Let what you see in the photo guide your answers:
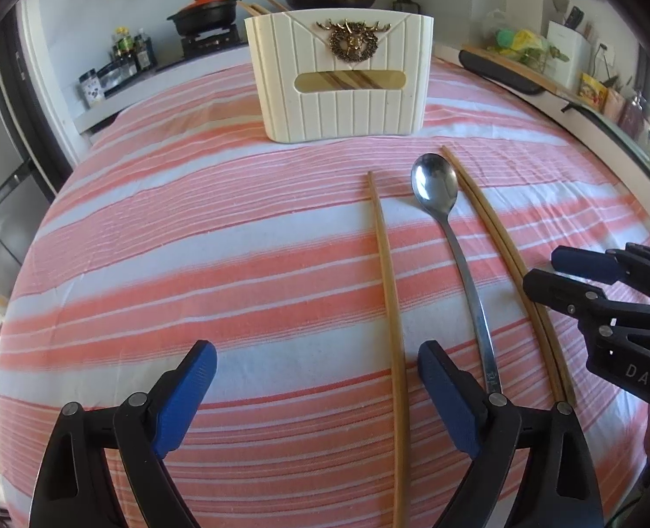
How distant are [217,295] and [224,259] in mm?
24

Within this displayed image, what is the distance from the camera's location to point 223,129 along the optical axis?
25.6 centimetres

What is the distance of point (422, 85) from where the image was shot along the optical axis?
0.632 ft

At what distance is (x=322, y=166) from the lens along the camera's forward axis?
0.199 metres

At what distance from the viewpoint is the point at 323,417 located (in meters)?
0.098

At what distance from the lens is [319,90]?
19.0 centimetres

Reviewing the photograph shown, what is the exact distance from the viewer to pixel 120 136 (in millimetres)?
314

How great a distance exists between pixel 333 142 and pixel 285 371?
0.635ft

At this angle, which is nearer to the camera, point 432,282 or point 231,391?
point 231,391

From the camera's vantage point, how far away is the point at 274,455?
88mm

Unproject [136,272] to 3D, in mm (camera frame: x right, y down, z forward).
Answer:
(-125, 5, 146)

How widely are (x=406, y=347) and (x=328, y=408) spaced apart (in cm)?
4.5

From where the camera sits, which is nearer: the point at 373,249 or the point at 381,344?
the point at 381,344

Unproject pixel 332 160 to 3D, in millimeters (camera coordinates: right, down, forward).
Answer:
(6, -83, 204)

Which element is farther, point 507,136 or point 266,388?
point 507,136

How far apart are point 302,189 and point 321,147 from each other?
60 mm

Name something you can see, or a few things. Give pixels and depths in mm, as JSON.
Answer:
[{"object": "white ribbed utensil holder", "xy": [338, 99], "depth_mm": 199}, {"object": "single wooden chopstick", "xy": [388, 295], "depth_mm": 131}, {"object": "metal spoon", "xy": [456, 248], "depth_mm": 147}, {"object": "table", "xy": [187, 243], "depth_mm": 159}]

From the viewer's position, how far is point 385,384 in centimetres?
10.6
